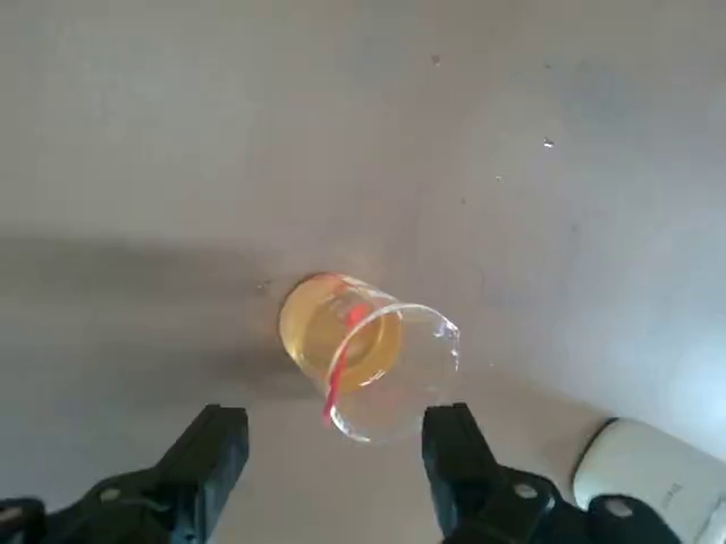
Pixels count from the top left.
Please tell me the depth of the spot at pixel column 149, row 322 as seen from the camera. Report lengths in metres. About 0.257 m from the camera.
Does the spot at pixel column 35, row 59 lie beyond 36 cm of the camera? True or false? False
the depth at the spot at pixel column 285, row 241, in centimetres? Maybe 28.2 cm.
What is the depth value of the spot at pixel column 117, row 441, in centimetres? Maybe 26.5 cm.
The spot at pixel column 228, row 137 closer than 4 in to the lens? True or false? False
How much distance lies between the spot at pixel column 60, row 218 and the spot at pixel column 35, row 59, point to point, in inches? Just about 3.0 in.
